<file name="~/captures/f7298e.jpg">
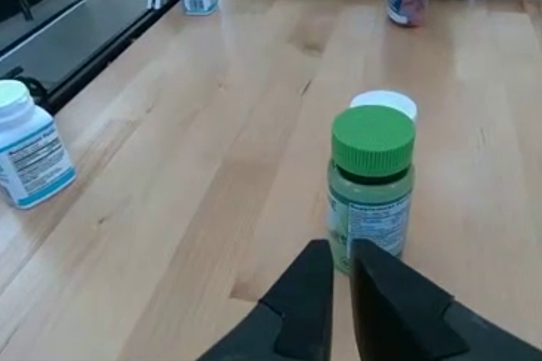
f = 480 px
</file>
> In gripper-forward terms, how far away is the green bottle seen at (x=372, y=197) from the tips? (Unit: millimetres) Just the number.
136
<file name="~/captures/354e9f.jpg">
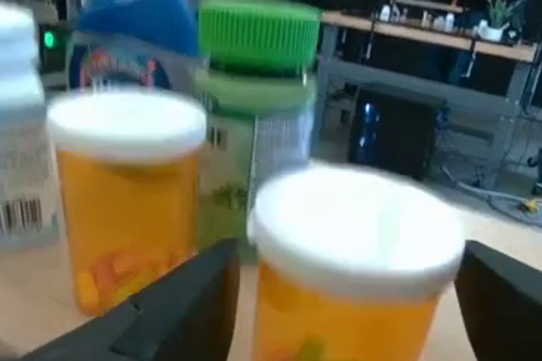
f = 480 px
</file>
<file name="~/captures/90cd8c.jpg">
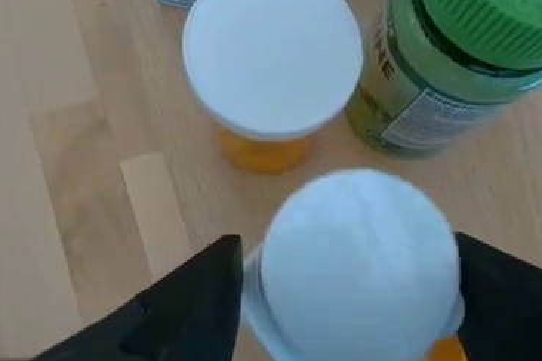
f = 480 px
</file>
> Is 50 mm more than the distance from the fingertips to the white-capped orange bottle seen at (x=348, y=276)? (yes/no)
yes
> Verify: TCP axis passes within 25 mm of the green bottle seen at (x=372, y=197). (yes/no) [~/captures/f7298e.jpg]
no
